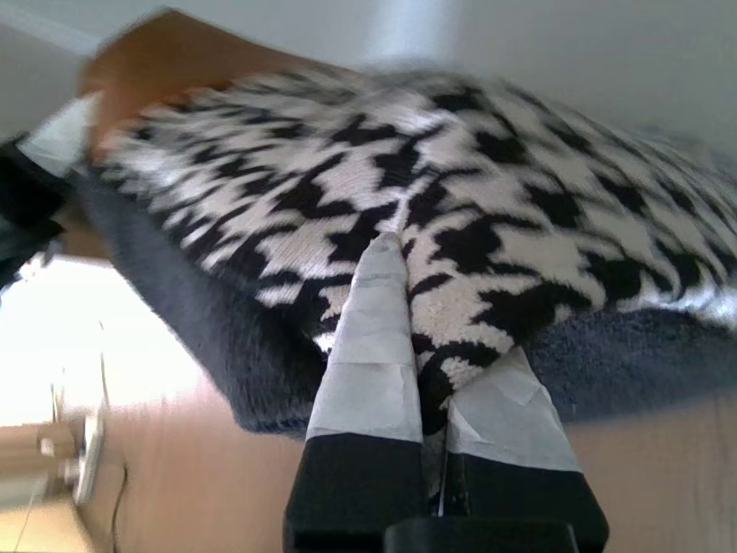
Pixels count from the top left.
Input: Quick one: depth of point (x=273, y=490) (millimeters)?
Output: About 875 mm.
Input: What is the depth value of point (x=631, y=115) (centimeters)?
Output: Point (x=631, y=115) sits about 44.2 cm away.
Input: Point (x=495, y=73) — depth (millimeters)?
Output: Point (x=495, y=73) sits about 551 mm away.
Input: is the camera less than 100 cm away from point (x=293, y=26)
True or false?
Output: true
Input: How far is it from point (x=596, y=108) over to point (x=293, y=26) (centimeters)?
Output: The distance is about 32.2 cm.
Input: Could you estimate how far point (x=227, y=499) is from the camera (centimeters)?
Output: 97.2 cm or so.
